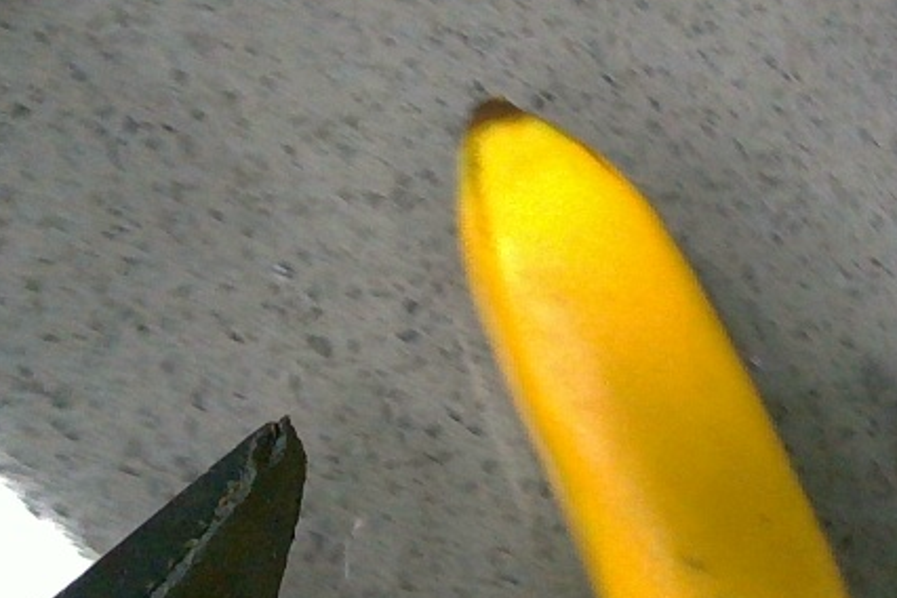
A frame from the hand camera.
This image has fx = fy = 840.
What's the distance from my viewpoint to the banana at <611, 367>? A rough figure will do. 11 centimetres
